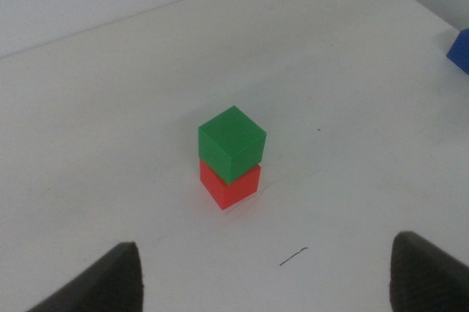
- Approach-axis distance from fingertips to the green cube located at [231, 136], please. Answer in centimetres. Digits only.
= 29.6
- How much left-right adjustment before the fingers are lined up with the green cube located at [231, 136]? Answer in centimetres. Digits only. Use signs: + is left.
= 2.9
